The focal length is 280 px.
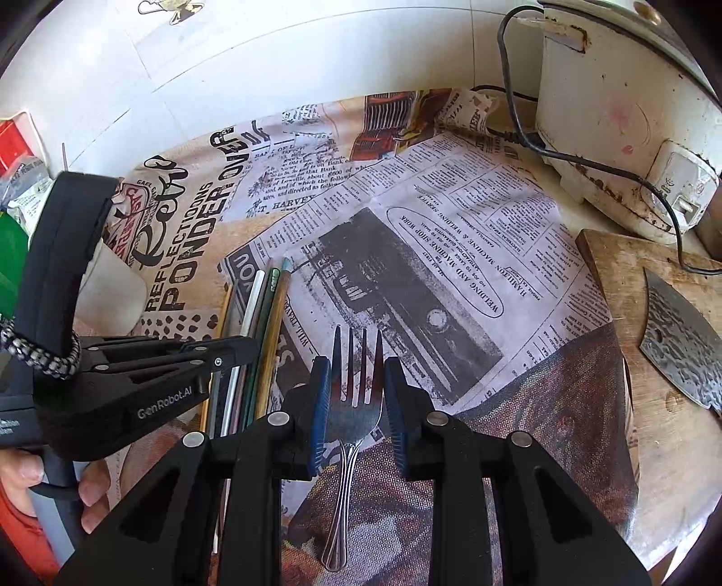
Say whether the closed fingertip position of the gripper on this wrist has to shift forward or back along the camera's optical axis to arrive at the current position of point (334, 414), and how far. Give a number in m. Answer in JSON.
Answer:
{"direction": "forward", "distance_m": 0.036}

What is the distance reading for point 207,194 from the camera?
332 mm

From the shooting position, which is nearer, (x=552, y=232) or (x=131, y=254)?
(x=552, y=232)

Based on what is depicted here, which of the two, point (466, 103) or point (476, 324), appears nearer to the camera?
point (476, 324)

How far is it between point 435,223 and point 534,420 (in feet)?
0.56

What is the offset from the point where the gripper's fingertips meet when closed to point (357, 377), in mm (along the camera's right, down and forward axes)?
(2, 15, 45)

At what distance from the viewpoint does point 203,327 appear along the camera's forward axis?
21.9 cm

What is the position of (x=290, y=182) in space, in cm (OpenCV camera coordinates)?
(-7.1, -13.2, 29.3)

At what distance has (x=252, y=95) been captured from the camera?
29.2 centimetres

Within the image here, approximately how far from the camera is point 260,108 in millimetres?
311

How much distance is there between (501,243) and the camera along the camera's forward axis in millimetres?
203

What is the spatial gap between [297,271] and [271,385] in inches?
3.69

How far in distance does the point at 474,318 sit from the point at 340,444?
120mm

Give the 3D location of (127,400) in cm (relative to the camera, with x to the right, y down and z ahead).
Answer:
(-7.1, 3.3, 6.2)

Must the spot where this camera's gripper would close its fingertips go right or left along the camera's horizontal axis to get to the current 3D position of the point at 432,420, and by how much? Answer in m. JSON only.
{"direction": "right", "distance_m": 0.023}

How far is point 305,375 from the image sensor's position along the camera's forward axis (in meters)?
0.18

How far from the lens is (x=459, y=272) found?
7.79 inches

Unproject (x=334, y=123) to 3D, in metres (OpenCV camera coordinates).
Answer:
(-0.025, -0.234, 0.322)

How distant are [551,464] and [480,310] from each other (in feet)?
0.45

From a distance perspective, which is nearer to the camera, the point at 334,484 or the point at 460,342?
the point at 334,484

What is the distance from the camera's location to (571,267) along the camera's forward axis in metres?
0.18

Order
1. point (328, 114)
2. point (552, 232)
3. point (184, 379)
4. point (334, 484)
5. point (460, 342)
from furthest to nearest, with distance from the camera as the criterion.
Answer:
point (328, 114)
point (552, 232)
point (460, 342)
point (334, 484)
point (184, 379)

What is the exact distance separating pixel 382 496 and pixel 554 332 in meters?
0.16

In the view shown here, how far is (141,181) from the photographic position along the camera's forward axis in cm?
36.2

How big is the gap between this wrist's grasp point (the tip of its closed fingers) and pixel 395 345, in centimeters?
5.9

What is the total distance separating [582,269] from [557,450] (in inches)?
5.54

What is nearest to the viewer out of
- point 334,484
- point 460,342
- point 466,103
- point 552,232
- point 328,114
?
point 334,484
